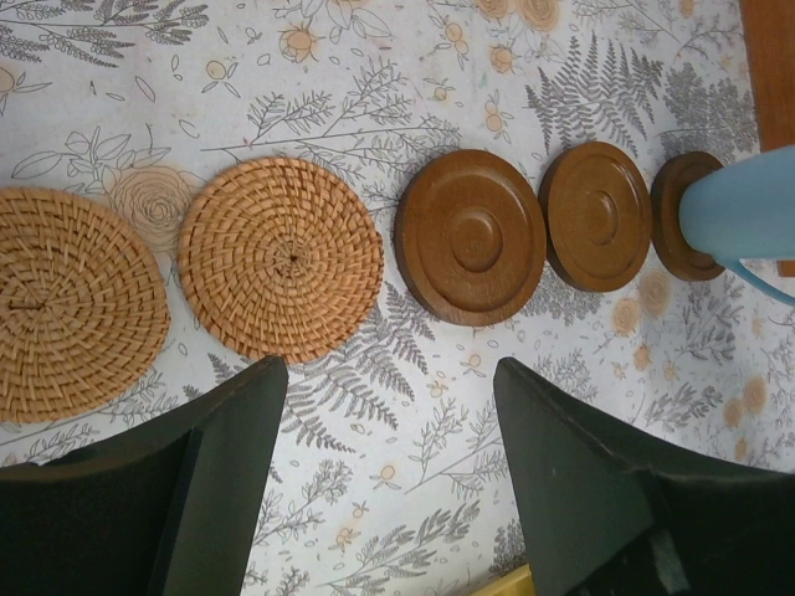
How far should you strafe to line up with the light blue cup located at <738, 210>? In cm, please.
25 centimeters to the right or so.
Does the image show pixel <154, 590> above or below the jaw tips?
In the image, pixel <154, 590> is below the jaw tips.
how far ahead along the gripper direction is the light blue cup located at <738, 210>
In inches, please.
Still 8 inches.
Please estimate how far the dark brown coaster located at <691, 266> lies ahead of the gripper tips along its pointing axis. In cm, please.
The dark brown coaster located at <691, 266> is 20 centimeters ahead.
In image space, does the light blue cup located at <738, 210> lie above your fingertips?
Yes.
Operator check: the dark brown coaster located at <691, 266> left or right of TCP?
Hmm, right.
